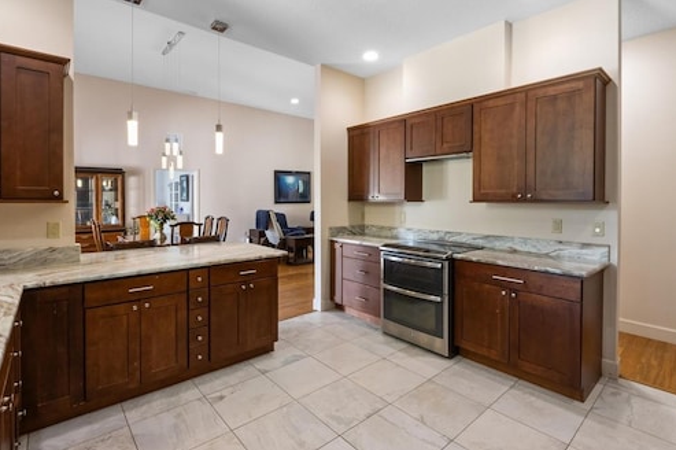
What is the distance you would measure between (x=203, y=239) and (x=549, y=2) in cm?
397

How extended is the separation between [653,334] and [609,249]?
1.50 meters

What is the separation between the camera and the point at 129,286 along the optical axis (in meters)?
2.45

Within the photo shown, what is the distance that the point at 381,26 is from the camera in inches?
132

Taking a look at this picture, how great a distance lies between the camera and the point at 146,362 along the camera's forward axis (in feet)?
8.42

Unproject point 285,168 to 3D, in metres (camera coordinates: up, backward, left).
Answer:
(1.44, -8.67, 1.28)

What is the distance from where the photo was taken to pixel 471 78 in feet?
11.3

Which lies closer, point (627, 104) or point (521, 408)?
point (521, 408)

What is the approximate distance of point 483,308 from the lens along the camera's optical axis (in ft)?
9.73

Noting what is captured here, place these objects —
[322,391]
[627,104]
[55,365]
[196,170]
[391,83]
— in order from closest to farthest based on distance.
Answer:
[55,365] < [322,391] < [627,104] < [391,83] < [196,170]

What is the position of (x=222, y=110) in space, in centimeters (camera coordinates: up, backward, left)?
(246, -739, 245)

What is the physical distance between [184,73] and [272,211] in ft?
10.4

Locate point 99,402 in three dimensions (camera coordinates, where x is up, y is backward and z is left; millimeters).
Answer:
(-1168, -2443, 1581)

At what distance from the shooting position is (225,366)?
9.97 feet

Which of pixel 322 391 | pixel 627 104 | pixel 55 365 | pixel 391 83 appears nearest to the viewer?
pixel 55 365

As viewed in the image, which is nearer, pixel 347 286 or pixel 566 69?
pixel 566 69

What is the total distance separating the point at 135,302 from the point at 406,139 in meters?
2.97

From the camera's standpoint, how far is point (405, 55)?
158 inches

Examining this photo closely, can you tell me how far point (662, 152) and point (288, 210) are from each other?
7000 mm

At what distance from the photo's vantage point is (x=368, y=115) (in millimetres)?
4780

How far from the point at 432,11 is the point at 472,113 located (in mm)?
983

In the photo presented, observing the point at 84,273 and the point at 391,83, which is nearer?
the point at 84,273

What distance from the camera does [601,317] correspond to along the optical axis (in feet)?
9.24
